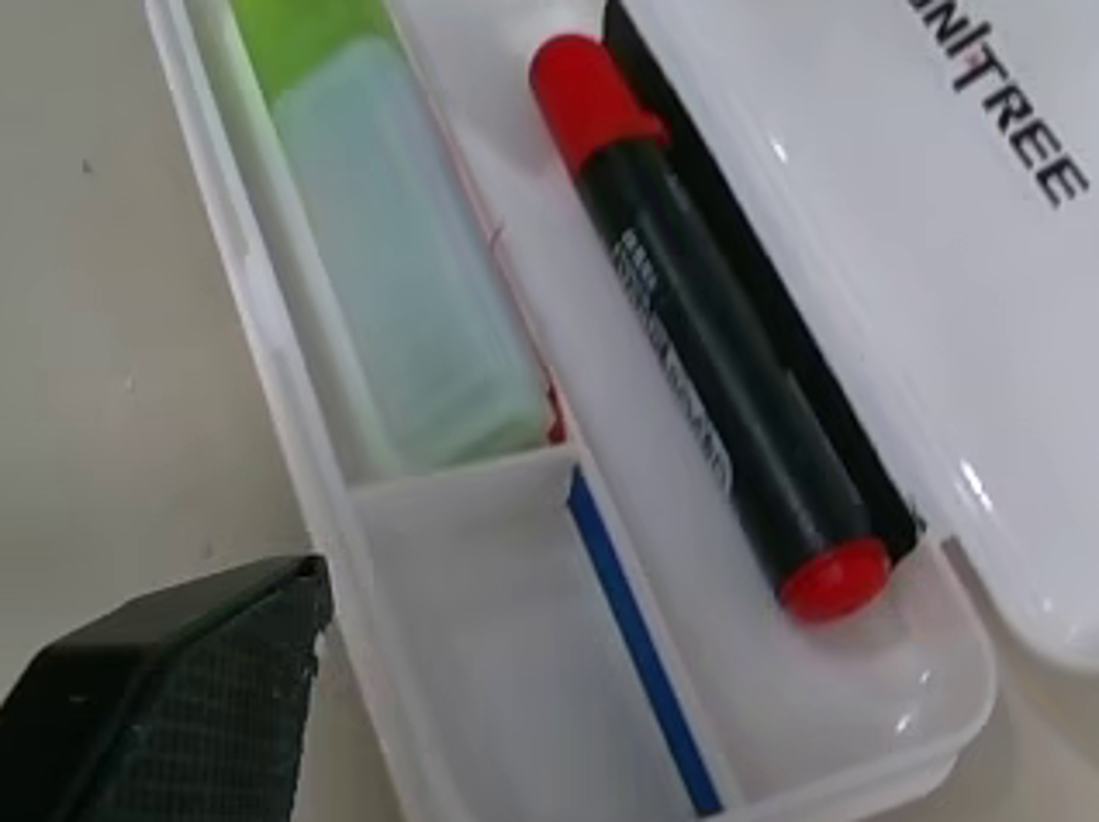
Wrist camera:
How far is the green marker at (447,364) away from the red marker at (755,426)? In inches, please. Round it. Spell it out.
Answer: two inches
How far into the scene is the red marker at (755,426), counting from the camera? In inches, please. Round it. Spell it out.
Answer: eight inches
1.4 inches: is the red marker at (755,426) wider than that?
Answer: no
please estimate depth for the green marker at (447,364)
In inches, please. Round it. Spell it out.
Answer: eight inches
